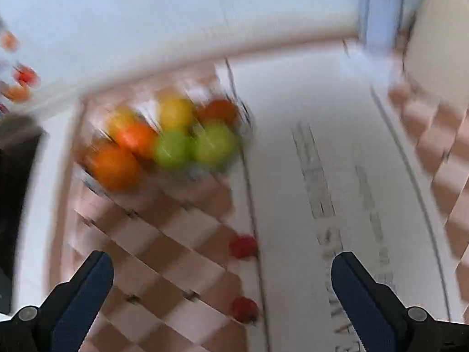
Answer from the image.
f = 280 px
The green apple located at [214, 146] measures 5.8 centimeters across.
A string stretched from the green apple located at [214, 146] to the orange located at [115, 168] would measure 13.0 centimeters.
The picture puts the orange located at [115, 168] at a depth of 34.4 centimeters.
